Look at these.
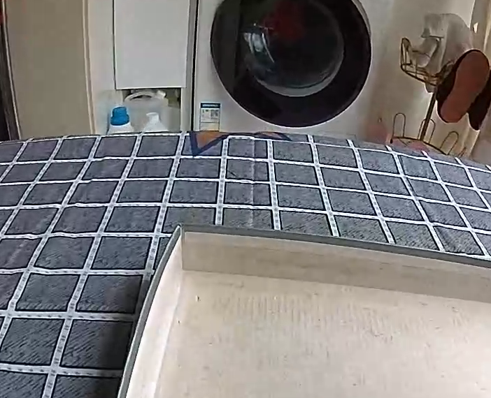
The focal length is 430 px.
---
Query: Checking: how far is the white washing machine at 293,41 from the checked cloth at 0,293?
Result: 114.3 cm
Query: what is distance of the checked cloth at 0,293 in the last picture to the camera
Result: 24.7 cm
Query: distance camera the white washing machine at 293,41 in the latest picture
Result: 122.0 cm
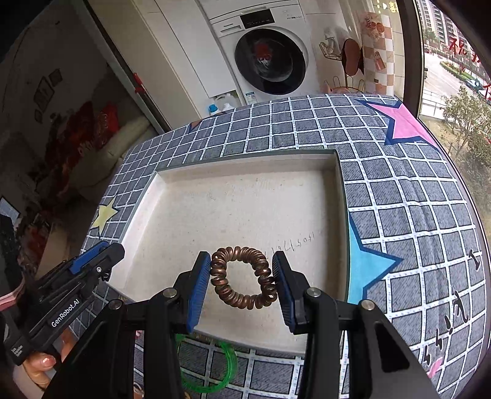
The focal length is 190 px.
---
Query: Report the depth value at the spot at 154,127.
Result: 123.0 cm
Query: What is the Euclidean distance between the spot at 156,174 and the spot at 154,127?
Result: 118.9 cm
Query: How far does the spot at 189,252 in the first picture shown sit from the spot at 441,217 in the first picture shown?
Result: 22.6 cm
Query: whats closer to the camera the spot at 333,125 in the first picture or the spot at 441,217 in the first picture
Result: The spot at 441,217 in the first picture
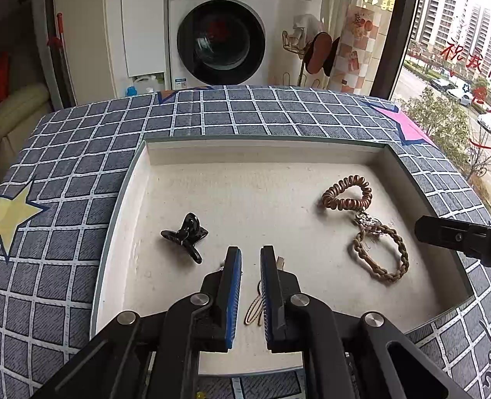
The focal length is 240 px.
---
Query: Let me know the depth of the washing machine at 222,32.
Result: 98.8 cm
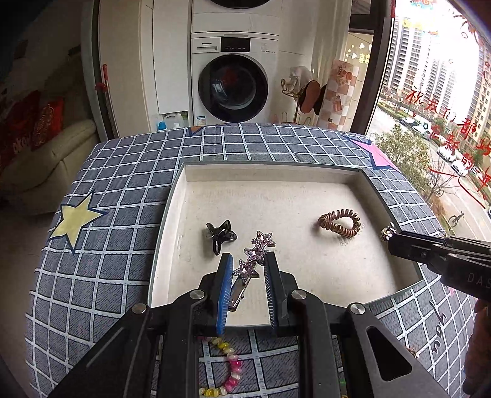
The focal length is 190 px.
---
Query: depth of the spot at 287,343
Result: 13.4 cm
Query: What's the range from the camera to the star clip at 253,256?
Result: 12.4 cm
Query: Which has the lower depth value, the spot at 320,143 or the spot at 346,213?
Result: The spot at 346,213
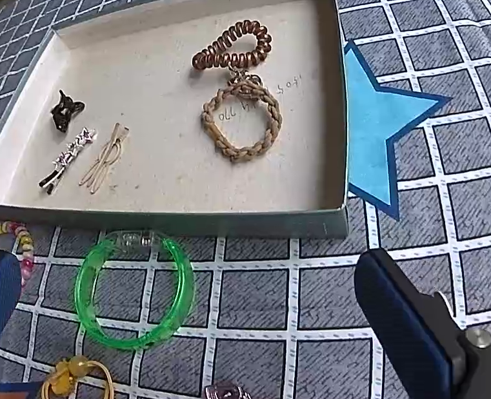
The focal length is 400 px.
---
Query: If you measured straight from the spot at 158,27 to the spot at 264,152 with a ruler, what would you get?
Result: 18.8 cm
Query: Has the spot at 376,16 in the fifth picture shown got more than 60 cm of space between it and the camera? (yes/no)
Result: No
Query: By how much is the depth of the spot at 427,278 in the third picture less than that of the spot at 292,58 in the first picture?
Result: 107.6 cm
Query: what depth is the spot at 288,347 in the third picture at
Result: 6.5 cm
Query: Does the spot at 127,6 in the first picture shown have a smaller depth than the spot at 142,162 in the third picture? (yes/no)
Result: No
